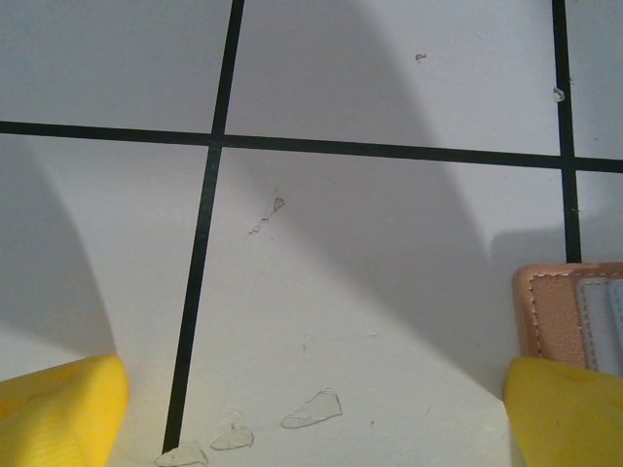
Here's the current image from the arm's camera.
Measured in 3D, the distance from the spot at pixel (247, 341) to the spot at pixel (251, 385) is 1.1 cm.
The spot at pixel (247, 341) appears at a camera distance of 10.0 cm.
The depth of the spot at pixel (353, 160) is 10.9 cm.
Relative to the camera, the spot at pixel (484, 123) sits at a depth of 11.0 cm.
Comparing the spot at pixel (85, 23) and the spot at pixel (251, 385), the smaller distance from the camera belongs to the spot at pixel (251, 385).
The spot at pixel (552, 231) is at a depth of 10.2 cm.
